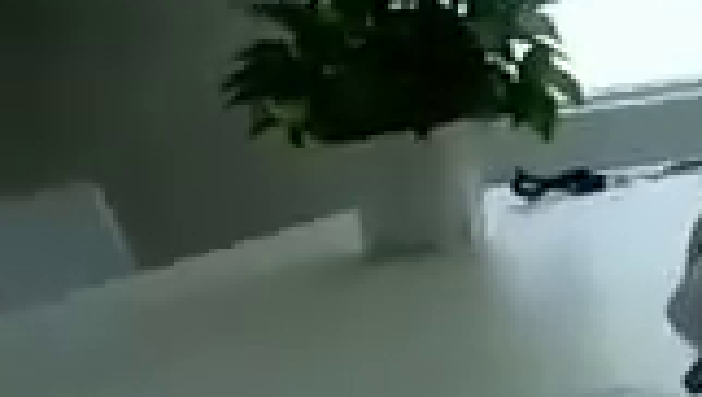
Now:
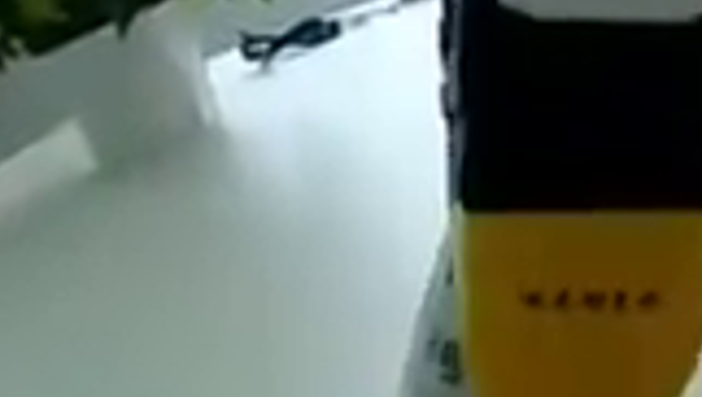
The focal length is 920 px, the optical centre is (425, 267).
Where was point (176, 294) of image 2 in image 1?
[432, 350]
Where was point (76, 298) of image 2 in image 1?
[342, 340]
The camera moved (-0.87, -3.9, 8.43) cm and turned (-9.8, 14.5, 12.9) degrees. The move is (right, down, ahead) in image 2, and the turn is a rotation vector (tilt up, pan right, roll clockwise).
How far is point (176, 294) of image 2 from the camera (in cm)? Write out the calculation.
Same point in image 1: (432, 350)
Lens distortion: small
Corrected for the turn = (432, 350) rotated by (9.8, -14.5, -12.9) degrees = (197, 216)
Shift in y = 216 − 294 = -78 px
Pixels from centre = 216 − 267 = -51 px
Depth = (focal length × move down − pixels from centre × move ahead) ÷ shift = (920 × (-3.9) − (-51) × 8.43) ÷ (-78) = (-3588 − (-429.93)) ÷ (-78) = -3158.07 ÷ (-78) = 40.5 cm
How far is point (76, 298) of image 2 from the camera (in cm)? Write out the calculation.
Same point in image 1: (342, 340)
Lens distortion: too large to triangulate
Depth by eye ≈ 45.2 cm
